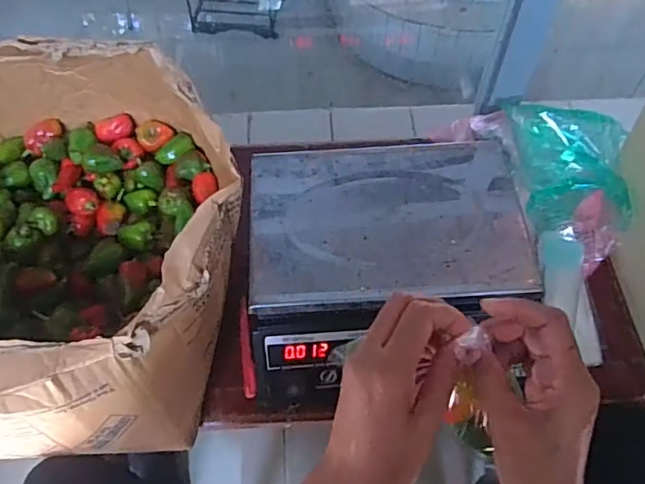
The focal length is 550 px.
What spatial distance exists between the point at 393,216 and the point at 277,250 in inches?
5.91

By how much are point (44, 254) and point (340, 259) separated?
40.2cm

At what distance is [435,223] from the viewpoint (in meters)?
0.669

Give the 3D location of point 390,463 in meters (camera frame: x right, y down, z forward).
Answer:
(0.039, 0.129, 0.318)

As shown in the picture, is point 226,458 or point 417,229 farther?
point 226,458

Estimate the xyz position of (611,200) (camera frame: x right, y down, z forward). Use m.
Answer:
(0.385, -0.055, 0.725)

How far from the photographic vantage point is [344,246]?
65.7 centimetres

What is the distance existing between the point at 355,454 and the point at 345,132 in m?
1.117

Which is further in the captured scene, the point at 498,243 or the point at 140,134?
the point at 140,134

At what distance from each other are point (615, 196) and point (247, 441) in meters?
0.752

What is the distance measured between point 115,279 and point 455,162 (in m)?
0.465

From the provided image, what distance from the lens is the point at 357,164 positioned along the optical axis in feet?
2.365

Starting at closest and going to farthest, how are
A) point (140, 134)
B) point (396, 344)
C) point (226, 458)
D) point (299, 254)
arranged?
point (396, 344) → point (299, 254) → point (140, 134) → point (226, 458)

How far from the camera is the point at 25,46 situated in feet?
2.198

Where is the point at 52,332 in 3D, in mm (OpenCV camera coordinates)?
(-328, 110, 663)

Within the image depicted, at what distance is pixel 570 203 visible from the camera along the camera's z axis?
2.400 ft

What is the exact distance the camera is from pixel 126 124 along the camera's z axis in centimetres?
81.5

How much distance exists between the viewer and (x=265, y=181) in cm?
70.9

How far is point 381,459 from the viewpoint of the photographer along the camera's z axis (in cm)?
31.7

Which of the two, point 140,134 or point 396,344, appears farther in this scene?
point 140,134

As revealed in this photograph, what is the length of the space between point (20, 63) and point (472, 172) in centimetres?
61.2

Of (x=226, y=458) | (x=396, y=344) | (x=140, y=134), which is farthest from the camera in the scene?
(x=226, y=458)

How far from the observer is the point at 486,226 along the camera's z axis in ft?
2.177
